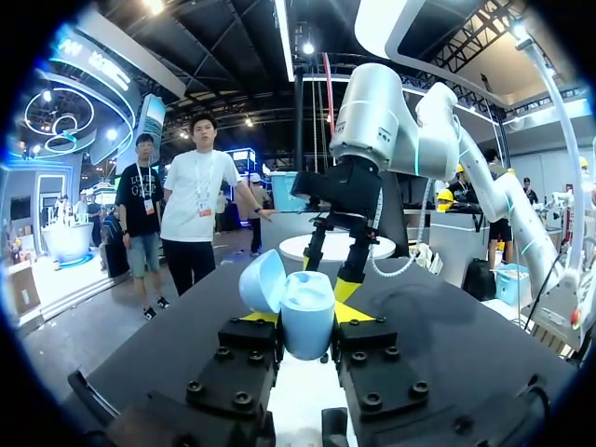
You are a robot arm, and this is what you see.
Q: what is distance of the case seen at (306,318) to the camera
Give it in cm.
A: It's 7.9cm away.
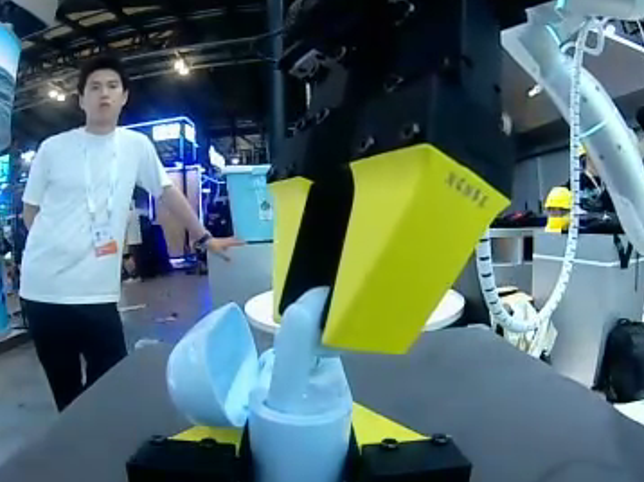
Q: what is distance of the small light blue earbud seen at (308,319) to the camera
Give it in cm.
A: It's 7.2cm away.
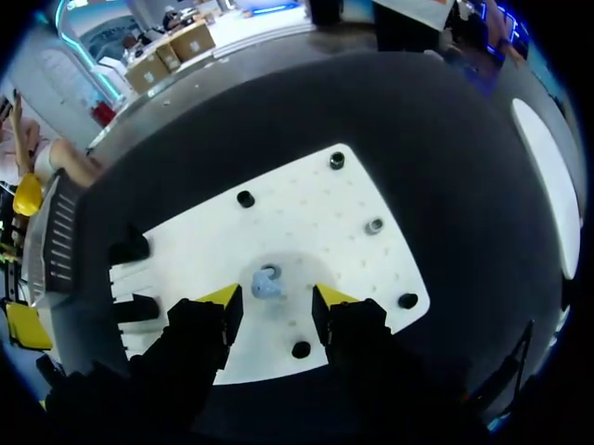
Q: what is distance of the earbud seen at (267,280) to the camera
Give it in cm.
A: It's 11.2cm away.
